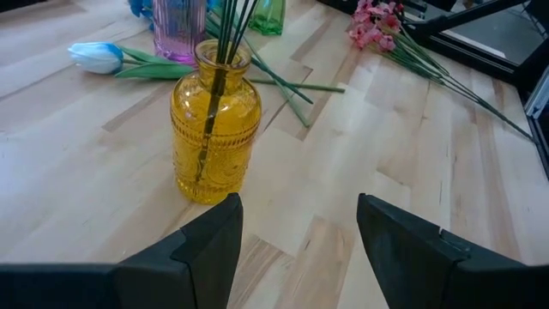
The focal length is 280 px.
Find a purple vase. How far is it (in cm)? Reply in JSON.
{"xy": [180, 14], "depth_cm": 30.9}
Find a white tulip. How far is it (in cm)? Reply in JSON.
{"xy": [98, 56], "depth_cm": 29.3}
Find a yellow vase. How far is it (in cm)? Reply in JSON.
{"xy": [216, 116], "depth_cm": 18.3}
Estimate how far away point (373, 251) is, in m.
0.093
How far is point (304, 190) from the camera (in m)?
0.275
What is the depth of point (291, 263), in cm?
22.5
